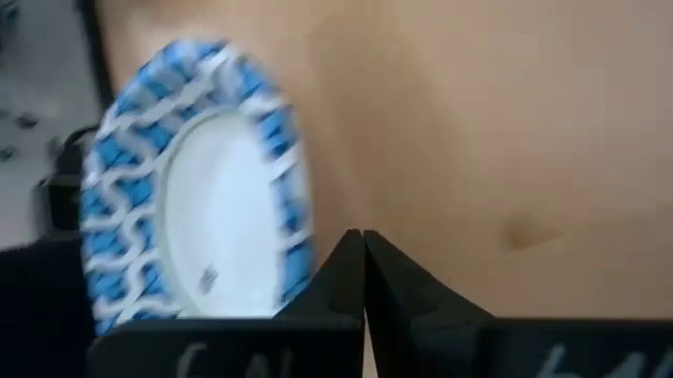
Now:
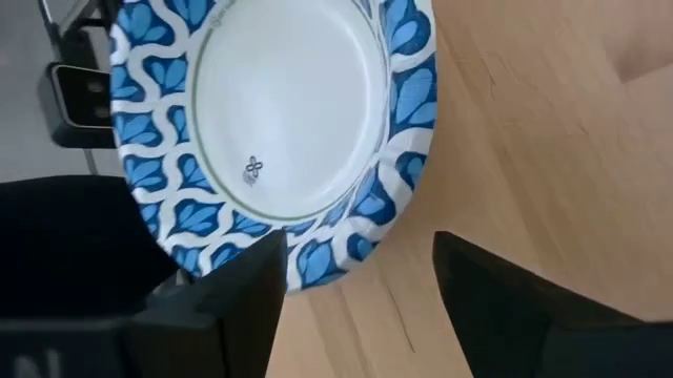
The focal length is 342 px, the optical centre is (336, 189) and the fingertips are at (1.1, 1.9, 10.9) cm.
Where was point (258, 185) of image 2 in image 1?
[211, 294]
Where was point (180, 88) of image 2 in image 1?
[148, 200]
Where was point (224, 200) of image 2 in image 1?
[182, 305]
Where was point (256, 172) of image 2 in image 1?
[210, 283]
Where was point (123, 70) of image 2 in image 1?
[95, 191]
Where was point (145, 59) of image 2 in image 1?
[116, 180]
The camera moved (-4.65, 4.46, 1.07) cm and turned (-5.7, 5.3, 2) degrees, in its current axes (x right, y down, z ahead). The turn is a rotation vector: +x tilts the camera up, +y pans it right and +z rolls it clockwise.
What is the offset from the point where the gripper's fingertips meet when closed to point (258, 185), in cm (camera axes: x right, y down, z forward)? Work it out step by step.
In image 1: (211, 294)
Lens distortion: small
Without the rotation = (211, 294) rotated by (5.7, -5.3, -2) degrees = (181, 266)
Shift in y = 266 − 185 = 81 px
Pixels from centre = 266 − 189 = 77 px
Depth = (focal length × move down − pixels from centre × move ahead) / shift = (342 × 4.46 − 77 × 1.07) / 81 = (1525.32 − 82.39) / 81 = 1442.93 / 81 = 17.8 cm
Right of the camera = (x − centre x) × depth / focal length = (258 − 336) × 17.8 / 342 = -4.1 cm
Down from the camera = (y − centre y) × depth / focal length = (185 − 189) × 17.8 / 342 = -0.2 cm
Offset = (right, down, depth) − fingertips = (-4.1, -0.2, 17.8) − (1.1, 1.9, 10.9) = (-5.2, -2.1, 6.9) cm
If I closed now, would that point be between the fingertips? no
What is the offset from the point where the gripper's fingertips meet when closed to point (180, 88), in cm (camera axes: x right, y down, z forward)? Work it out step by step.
In image 1: (148, 200)
Lens distortion: small
Without the rotation = (148, 200) rotated by (5.7, -5.3, -2) degrees = (104, 173)
Shift in y = 173 − 88 = 85 px
Pixels from centre = 173 − 189 = -16 px
Depth = (focal length × move down − pixels from centre × move ahead) / shift = (342 × 4.46 − (-16) × 1.07) / 85 = (1525.32 − (-17.12)) / 85 = 1542.44 / 85 = 18.1 cm
Right of the camera = (x − centre x) × depth / focal length = (180 − 336) × 18.1 / 342 = -8.3 cm
Down from the camera = (y − centre y) × depth / focal length = (88 − 189) × 18.1 / 342 = -5.3 cm
Offset = (right, down, depth) − fingertips = (-8.3, -5.3, 18.1) − (1.1, 1.9, 10.9) = (-9.4, -7.2, 7.2) cm
If I closed now, would that point be between the fingertips? no
